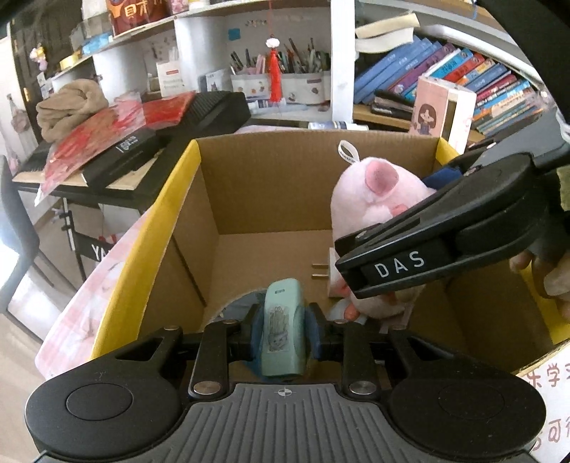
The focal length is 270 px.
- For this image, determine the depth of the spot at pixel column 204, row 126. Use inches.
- 17.9in
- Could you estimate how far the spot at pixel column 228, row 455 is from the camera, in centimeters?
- 3.9cm
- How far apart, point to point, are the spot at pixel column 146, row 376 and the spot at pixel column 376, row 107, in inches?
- 22.4in
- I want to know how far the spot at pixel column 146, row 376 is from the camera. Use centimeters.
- 5.9cm
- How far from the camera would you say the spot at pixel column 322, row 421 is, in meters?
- 0.049m
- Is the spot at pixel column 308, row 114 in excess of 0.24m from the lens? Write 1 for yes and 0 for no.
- 1
